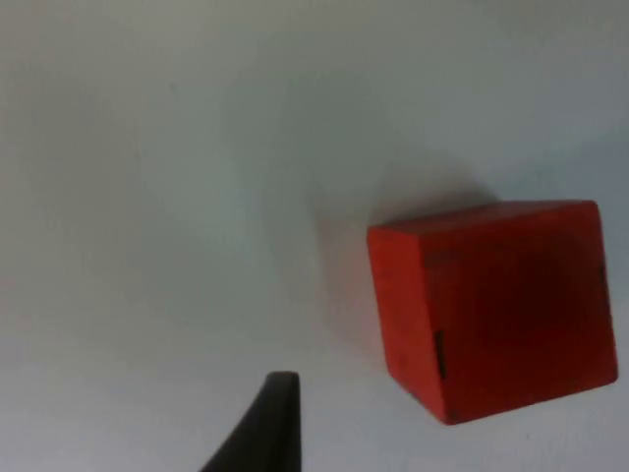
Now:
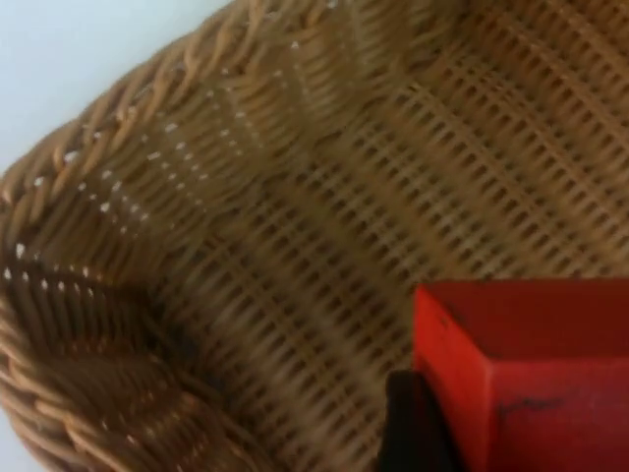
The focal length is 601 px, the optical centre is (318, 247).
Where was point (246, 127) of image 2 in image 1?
out of view
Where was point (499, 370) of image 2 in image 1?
moved
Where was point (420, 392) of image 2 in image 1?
on the gripper
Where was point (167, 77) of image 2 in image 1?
out of view
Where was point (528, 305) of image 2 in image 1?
on the gripper
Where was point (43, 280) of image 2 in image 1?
out of view
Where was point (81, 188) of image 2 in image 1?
out of view
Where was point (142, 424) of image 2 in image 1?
out of view
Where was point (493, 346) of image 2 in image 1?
on the gripper
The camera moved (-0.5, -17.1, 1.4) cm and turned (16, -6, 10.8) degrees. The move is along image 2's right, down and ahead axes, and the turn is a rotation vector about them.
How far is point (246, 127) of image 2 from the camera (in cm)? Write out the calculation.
In image 1: out of view, so can't triangulate
Depth by eye ≈ 18.4 cm
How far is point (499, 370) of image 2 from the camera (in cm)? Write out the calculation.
In image 1: it moved, so can't triangulate
Depth by eye ≈ 7.6 cm
